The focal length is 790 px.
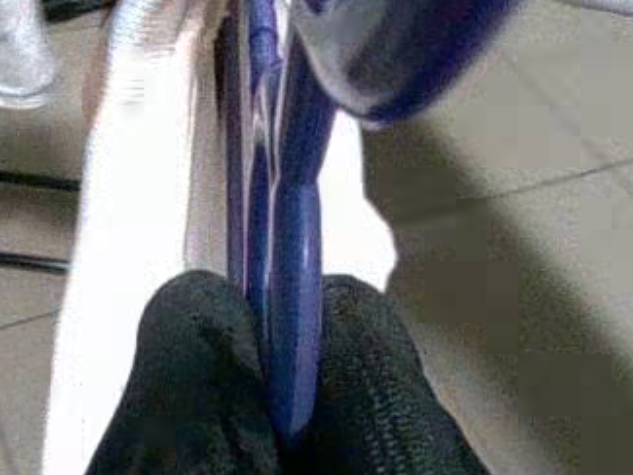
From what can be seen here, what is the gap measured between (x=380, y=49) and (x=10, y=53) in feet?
2.134

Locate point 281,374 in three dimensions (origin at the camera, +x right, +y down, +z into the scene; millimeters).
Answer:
(-3, 12, 70)

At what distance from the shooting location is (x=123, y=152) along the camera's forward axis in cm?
14.8

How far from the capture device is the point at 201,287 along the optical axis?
3.12 inches

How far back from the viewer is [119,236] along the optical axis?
144 millimetres

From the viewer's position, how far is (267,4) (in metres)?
0.127

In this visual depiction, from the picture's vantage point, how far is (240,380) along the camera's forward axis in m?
0.069

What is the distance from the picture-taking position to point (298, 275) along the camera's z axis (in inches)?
2.85

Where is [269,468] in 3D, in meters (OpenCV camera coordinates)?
(-0.004, 0.019, 0.064)

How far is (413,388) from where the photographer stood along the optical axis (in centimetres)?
6.9

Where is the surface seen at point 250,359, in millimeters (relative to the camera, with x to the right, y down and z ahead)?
(-6, 11, 72)

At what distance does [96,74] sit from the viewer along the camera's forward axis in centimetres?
15.1

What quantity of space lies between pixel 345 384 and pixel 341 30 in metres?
0.029

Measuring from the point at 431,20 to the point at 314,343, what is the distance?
31 mm

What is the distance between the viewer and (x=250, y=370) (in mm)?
71
